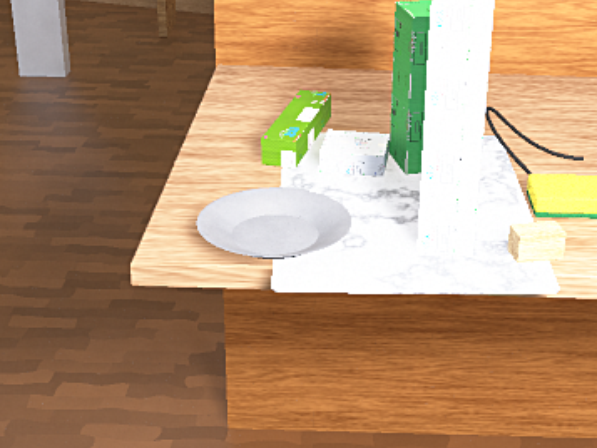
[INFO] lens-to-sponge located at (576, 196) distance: 122 cm
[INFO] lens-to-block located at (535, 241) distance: 112 cm
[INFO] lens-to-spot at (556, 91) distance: 162 cm
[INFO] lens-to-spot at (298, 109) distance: 143 cm
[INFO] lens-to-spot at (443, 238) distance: 113 cm
